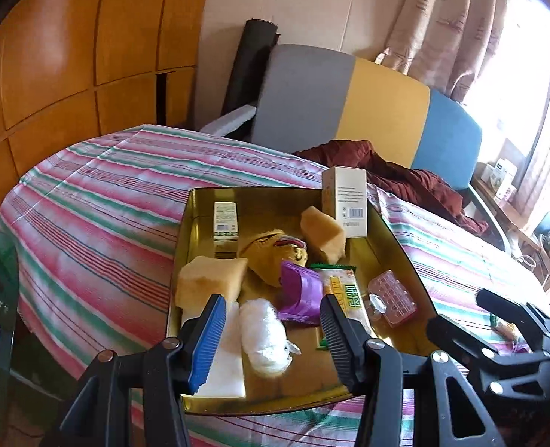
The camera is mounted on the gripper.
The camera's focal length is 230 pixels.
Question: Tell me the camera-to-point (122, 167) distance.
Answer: About 41.5 cm.

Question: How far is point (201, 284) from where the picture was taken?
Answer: About 18.7 cm.

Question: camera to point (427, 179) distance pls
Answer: About 58.8 cm.

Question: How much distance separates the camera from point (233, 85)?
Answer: About 98.5 cm.

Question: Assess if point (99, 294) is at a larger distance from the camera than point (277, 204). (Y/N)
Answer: N.

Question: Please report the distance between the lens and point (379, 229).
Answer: About 31.2 cm.

